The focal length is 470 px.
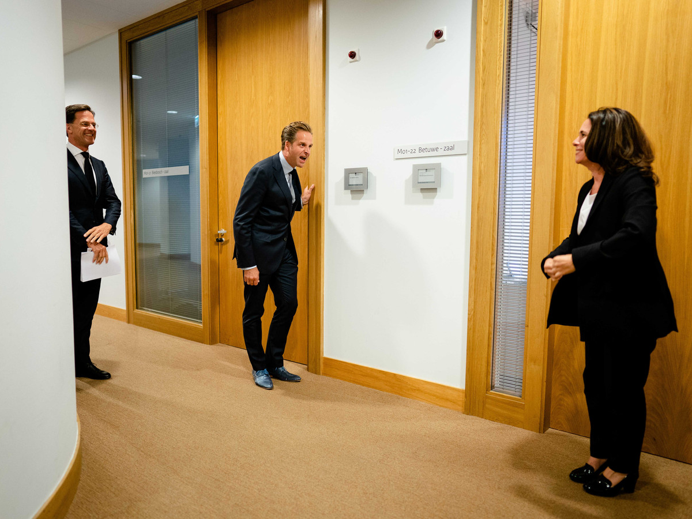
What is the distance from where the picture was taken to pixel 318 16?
312 centimetres

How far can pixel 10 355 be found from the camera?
143 centimetres

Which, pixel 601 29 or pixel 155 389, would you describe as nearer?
pixel 601 29

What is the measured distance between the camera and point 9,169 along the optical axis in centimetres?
142

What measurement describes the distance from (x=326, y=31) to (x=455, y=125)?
3.91ft

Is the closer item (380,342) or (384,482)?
(384,482)

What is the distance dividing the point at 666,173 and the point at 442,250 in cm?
112

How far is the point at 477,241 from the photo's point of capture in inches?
99.6

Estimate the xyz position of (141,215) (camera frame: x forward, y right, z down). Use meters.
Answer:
(4.65, -2.00, -0.43)

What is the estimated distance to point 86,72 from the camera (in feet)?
16.7

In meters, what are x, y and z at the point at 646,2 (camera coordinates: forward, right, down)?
(2.07, 1.32, -1.14)

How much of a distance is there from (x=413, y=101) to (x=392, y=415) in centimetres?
181

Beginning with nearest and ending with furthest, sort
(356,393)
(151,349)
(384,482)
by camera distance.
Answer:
(384,482) < (356,393) < (151,349)

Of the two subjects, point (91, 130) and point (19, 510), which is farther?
point (91, 130)

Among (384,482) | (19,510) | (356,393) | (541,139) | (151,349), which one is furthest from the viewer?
(151,349)

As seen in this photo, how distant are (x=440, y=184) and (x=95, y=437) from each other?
2.23m

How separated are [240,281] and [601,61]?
2895mm

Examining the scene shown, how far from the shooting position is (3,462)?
1387 millimetres

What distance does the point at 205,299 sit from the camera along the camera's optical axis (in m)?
4.03

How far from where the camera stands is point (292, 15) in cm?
340

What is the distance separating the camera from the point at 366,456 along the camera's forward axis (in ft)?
7.10

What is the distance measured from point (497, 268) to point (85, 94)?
15.7 ft

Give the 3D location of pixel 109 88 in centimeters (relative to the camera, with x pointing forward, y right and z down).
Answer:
(479, -238, -173)
